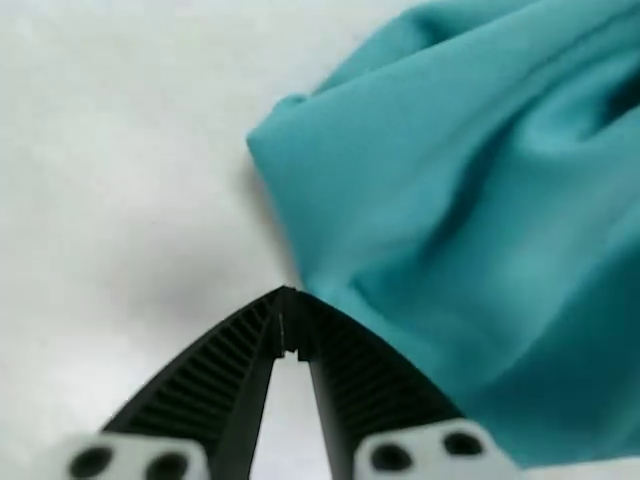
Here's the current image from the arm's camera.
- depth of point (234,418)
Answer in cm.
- 8.6cm
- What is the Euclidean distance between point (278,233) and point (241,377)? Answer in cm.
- 5.0cm
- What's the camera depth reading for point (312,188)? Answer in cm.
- 12.2cm
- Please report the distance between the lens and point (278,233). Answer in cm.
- 13.5cm
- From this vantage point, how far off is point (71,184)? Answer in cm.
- 12.5cm
